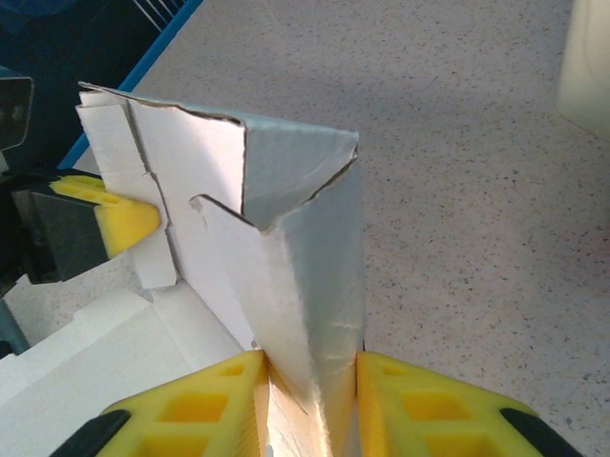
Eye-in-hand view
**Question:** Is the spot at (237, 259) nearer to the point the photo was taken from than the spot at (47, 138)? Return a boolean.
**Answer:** true

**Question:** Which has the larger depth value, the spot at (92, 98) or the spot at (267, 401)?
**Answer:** the spot at (92, 98)

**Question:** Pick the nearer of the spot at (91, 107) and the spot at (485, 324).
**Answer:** the spot at (91, 107)

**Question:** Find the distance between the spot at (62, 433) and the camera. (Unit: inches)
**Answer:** 8.2 inches

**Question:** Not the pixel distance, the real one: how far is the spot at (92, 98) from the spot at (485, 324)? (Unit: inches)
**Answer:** 12.1 inches

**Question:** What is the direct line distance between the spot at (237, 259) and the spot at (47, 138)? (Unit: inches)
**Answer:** 28.3 inches

